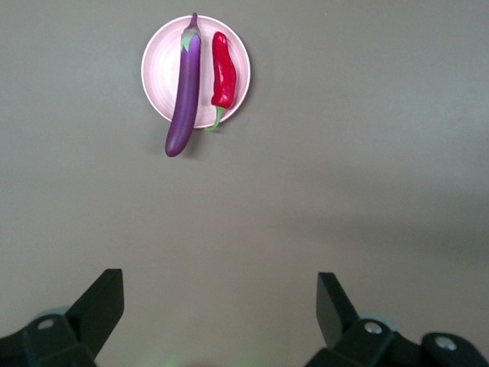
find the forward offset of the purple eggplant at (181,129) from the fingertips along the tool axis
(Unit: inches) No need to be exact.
16
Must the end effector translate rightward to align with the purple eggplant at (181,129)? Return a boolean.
false
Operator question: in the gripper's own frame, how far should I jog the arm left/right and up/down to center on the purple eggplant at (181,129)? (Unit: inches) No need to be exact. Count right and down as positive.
[-4, -4]
